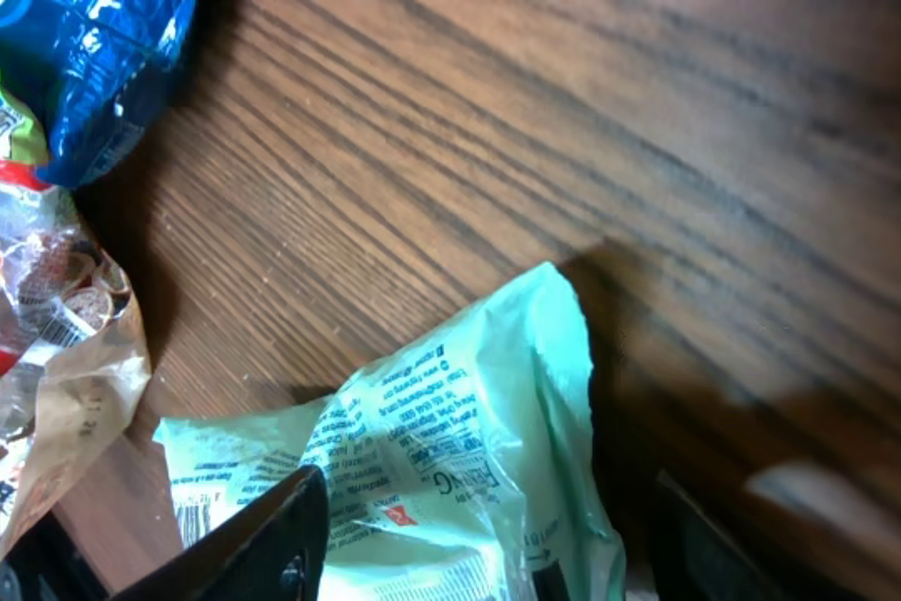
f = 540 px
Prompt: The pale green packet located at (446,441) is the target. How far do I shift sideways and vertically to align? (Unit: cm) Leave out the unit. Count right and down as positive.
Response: -0.6, -1.4

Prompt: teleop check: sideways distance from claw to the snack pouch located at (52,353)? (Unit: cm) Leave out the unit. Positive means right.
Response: -13.9

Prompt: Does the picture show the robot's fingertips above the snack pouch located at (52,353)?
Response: no

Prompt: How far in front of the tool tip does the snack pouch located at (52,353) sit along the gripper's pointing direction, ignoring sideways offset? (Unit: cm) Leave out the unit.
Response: 7.5

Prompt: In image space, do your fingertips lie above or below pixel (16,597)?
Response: above

